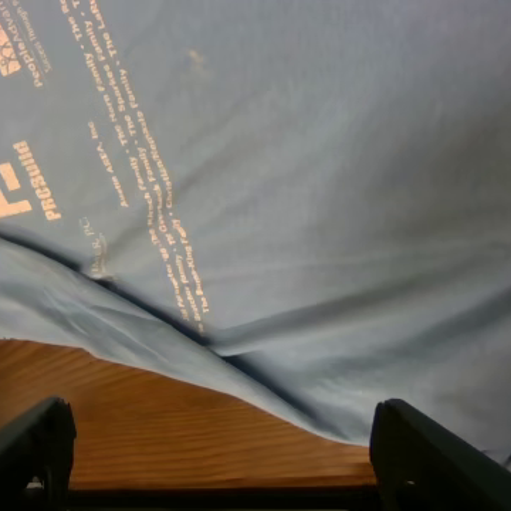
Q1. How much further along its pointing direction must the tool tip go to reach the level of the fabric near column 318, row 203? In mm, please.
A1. 167 millimeters

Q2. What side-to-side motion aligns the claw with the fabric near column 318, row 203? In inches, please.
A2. 2.0 inches right

